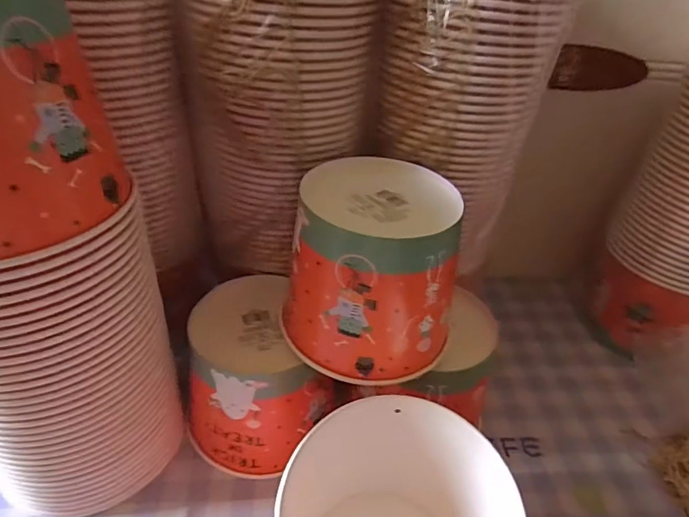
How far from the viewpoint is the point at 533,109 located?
0.412 m

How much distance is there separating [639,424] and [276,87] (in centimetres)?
54.5

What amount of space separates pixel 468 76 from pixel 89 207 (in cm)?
30.1

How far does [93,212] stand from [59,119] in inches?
2.29

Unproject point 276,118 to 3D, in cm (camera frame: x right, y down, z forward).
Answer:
(-5.7, -11.7, 38.3)

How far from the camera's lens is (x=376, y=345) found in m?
0.361

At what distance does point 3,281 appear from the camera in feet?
0.922

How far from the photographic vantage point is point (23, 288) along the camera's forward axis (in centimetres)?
29.4

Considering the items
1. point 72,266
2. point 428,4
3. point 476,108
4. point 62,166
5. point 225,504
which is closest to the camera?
point 62,166

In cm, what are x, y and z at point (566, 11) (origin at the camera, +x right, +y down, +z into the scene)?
(18.0, -19.9, 36.2)

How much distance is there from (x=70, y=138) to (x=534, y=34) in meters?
0.340

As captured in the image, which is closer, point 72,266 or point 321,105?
point 72,266

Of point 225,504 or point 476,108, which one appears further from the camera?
point 225,504

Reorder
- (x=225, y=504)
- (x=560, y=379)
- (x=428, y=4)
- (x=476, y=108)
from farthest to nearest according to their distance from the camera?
1. (x=560, y=379)
2. (x=225, y=504)
3. (x=476, y=108)
4. (x=428, y=4)

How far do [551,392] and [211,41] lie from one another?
539 millimetres

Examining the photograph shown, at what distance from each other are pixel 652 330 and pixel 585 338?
8.3cm

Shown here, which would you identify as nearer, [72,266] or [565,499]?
[72,266]

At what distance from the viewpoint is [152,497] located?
1.416 feet

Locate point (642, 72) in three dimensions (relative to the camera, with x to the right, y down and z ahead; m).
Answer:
(0.364, -0.227, 0.543)

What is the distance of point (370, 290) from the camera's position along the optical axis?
333 millimetres

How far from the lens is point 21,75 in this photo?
0.238 m

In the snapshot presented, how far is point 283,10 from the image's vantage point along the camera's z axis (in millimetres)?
336

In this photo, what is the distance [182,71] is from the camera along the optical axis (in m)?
0.402
